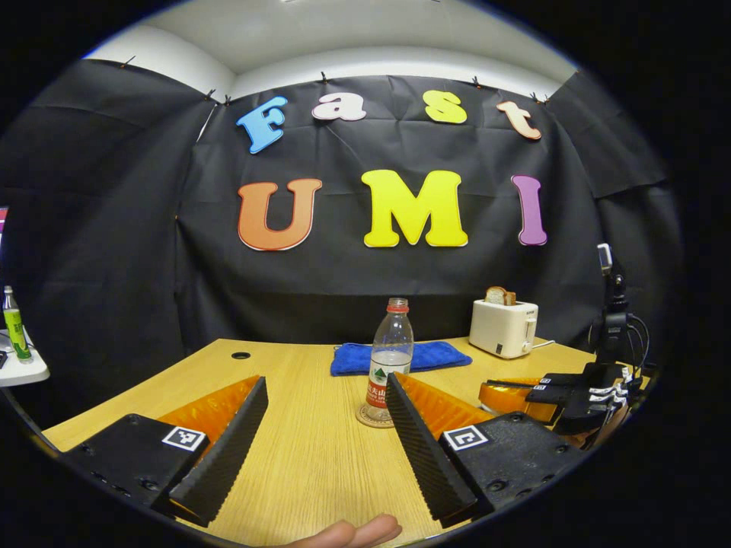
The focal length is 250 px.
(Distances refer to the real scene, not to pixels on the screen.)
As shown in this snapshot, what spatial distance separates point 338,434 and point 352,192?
711mm

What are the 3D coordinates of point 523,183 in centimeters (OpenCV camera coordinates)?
(59.7, -37.3, 70.4)

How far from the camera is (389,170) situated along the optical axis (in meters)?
0.730

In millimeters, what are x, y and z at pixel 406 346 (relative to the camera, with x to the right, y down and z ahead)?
(57, 107, 304)

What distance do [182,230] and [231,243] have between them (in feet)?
0.729

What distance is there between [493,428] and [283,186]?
84.3 centimetres

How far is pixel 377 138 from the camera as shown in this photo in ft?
2.438

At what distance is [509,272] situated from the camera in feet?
2.377

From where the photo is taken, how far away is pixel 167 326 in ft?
1.921

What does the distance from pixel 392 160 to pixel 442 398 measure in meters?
0.802

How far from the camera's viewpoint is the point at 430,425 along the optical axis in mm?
86

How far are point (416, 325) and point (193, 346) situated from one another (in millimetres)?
761

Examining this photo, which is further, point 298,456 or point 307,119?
point 307,119

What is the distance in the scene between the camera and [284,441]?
23.1 cm

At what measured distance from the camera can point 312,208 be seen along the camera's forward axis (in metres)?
0.723

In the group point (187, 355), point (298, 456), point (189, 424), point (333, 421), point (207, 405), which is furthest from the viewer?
point (187, 355)

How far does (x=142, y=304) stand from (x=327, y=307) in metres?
0.598

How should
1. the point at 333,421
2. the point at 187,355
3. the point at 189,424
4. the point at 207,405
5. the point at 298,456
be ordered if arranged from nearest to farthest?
the point at 189,424, the point at 207,405, the point at 298,456, the point at 333,421, the point at 187,355

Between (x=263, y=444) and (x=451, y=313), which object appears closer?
(x=263, y=444)

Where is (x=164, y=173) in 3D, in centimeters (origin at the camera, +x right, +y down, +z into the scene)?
(-70.4, -42.6, 57.9)

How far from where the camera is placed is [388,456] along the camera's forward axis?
20.9 centimetres

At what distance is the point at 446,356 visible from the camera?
0.532 meters

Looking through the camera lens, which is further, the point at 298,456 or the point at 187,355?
the point at 187,355
